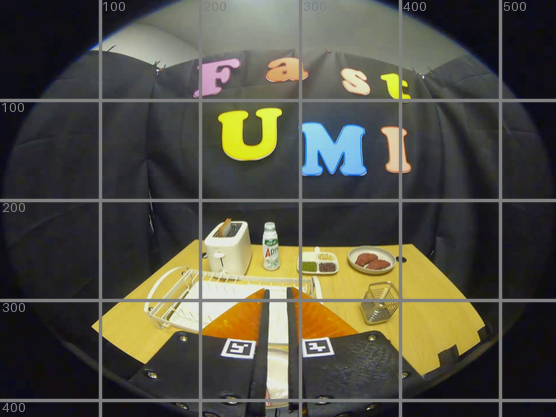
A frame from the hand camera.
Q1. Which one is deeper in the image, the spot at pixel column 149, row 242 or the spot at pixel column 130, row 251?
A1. the spot at pixel column 149, row 242

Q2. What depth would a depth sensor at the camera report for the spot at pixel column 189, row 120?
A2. 87.2 centimetres

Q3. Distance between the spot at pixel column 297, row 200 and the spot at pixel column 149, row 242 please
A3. 89.4 centimetres

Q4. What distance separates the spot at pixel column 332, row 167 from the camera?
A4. 90.5 centimetres

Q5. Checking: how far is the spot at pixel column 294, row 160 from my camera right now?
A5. 90.7 centimetres

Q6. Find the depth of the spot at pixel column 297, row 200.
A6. 93.8 centimetres

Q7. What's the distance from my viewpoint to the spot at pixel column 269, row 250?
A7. 61.6 centimetres

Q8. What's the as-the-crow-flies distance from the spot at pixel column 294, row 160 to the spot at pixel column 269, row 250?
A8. 53.1 centimetres

